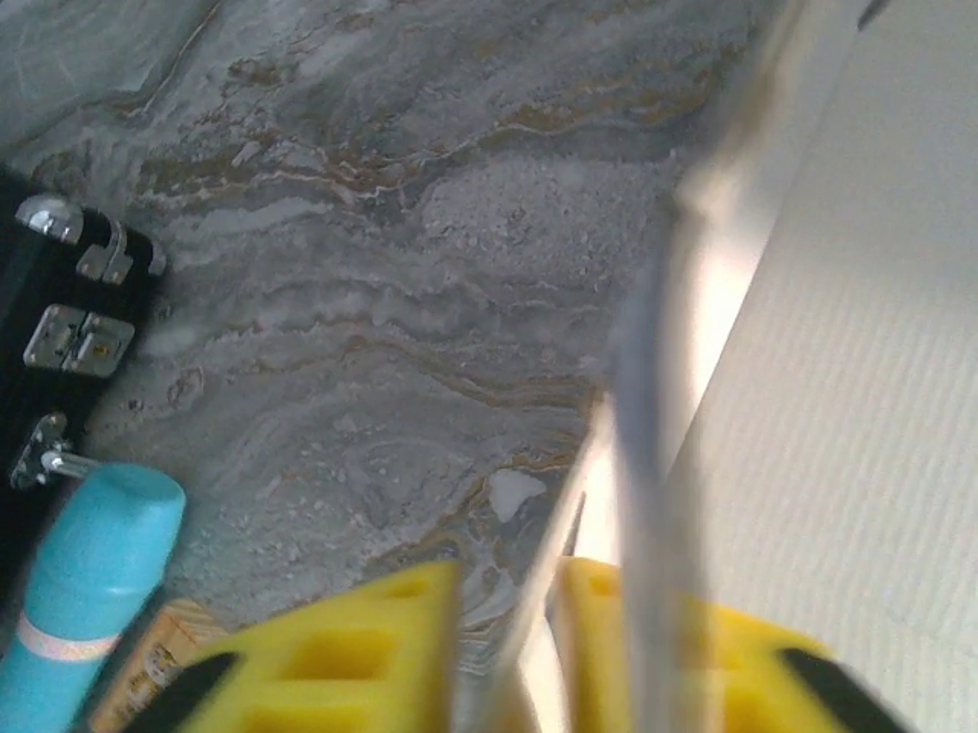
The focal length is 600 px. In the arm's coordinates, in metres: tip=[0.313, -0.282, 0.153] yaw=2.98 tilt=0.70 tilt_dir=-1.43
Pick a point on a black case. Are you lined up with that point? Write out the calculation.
Black case: at (80, 275)
Going straight down, the gripper lands at: (595, 539)
Error right in the image ≈ -0.198 m
Error up in the image ≈ 0.103 m
Image right, in the arm's axes = (cos(yaw), sin(yaw)) = (cos(2.98), sin(2.98)) = (-0.987, 0.161)
Image up, in the arm's axes = (-sin(yaw), cos(yaw)) = (-0.161, -0.987)
Move = error right × image right + error up × image up = -0.198 × (-0.987, 0.161) + 0.103 × (-0.161, -0.987) = (0.179, -0.134) m
Target = tip + move = (0.313, -0.282) + (0.179, -0.134) = (0.492, -0.416) m
Length of the move = √(0.179² + (-0.134)²) = 0.224 m
Lined up (within 0.02 m)? 0.224 ≥ 0.02, so no
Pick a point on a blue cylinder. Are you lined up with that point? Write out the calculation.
Blue cylinder: at (107, 548)
Going straight down, the gripper lands at: (595, 539)
Error right in the image ≈ -0.180 m
Error up in the image ≈ -0.004 m
Image right, in the arm's axes = (cos(yaw), sin(yaw)) = (cos(2.98), sin(2.98)) = (-0.987, 0.161)
Image up, in the arm's axes = (-sin(yaw), cos(yaw)) = (-0.161, -0.987)
Move = error right × image right + error up × image up = -0.180 × (-0.987, 0.161) + (-0.004) × (-0.161, -0.987) = (0.178, -0.025) m
Target = tip + move = (0.313, -0.282) + (0.178, -0.025) = (0.491, -0.307) m
Length of the move = √(0.178² + (-0.025)²) = 0.180 m
Lined up (within 0.02 m)? 0.180 ≥ 0.02, so no
